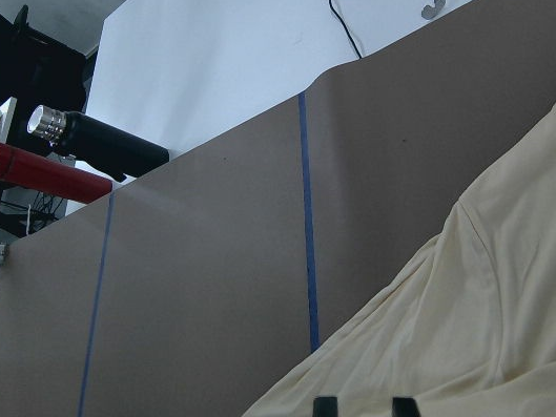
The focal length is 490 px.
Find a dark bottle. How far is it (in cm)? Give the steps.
Position in the image: (118, 153)
Opposite edges: (89, 163), (105, 124)
Size in pixels = √((105 - 89)² + (163 - 124)²) = 42 px
Real size ≈ 7.0 cm
Depth = focal length · real size / size in pixels = 490 · 7.0 / 42 = 81.7 cm
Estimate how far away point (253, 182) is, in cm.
57.3
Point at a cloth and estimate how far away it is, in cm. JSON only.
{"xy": [522, 312], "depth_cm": 34.1}
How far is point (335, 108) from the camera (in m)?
0.528
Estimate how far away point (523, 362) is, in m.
0.330
